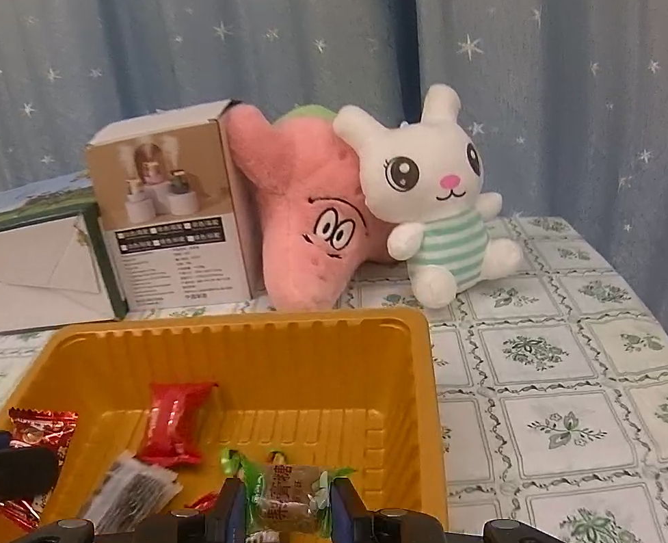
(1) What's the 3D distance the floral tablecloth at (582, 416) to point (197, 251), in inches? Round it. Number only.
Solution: 14
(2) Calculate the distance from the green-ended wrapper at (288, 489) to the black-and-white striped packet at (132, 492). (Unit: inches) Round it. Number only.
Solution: 7
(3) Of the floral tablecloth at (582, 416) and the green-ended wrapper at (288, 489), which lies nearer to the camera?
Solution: green-ended wrapper
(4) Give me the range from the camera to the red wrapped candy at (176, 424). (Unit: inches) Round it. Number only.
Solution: 12
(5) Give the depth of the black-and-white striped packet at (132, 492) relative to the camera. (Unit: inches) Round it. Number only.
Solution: 10
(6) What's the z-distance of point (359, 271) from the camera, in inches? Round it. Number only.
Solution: 20
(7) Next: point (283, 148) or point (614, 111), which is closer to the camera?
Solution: point (283, 148)
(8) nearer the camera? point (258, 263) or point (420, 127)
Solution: point (420, 127)
